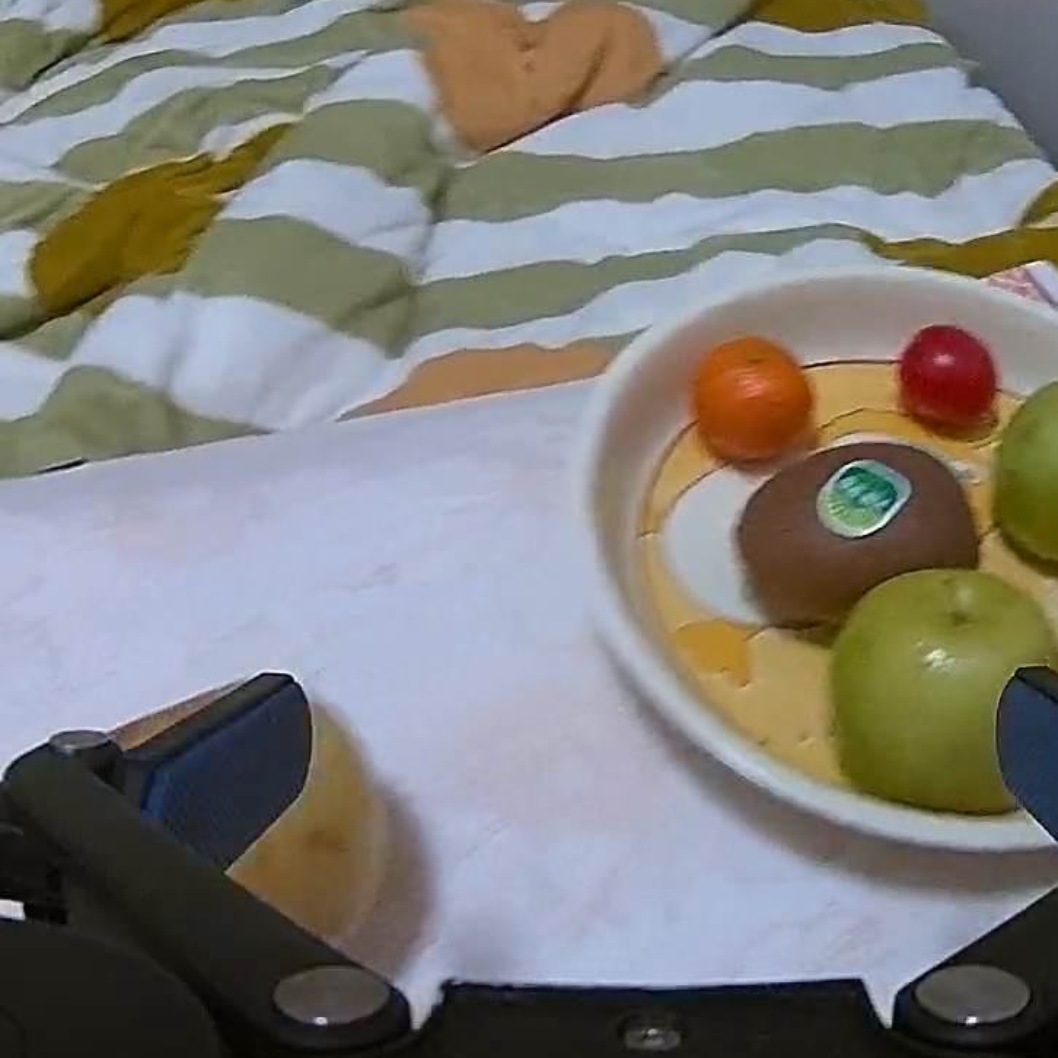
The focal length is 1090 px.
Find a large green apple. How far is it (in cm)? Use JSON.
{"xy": [931, 646], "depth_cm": 22.7}
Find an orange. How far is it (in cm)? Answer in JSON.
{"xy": [754, 402], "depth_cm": 31.1}
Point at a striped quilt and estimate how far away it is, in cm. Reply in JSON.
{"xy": [98, 193], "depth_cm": 71.5}
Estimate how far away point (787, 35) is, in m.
0.935
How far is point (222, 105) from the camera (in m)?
0.792
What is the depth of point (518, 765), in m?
0.258
